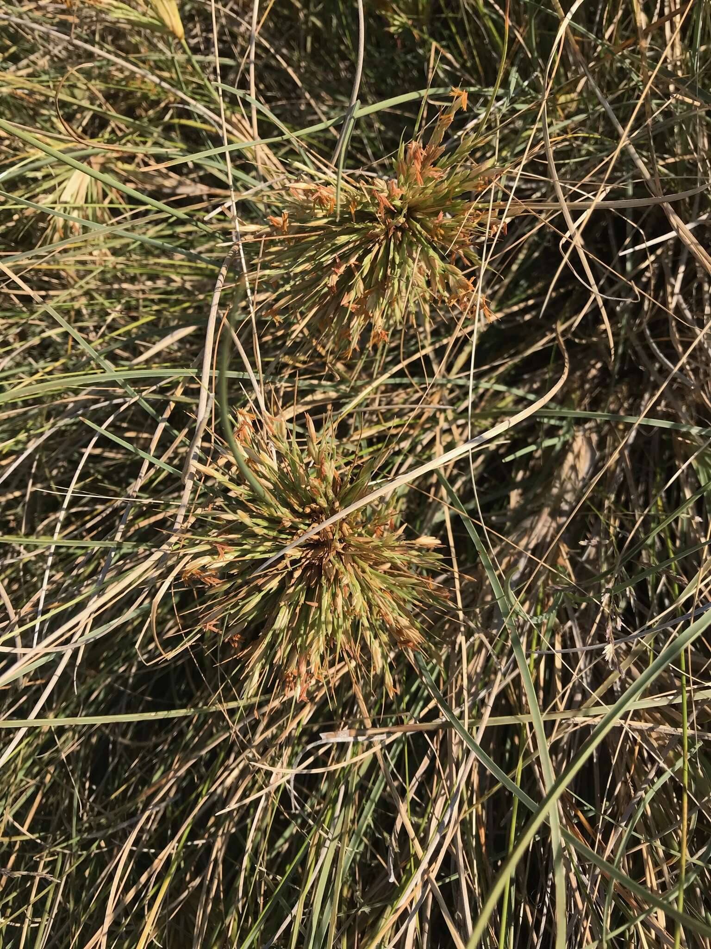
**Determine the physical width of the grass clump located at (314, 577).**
around 13.0 cm

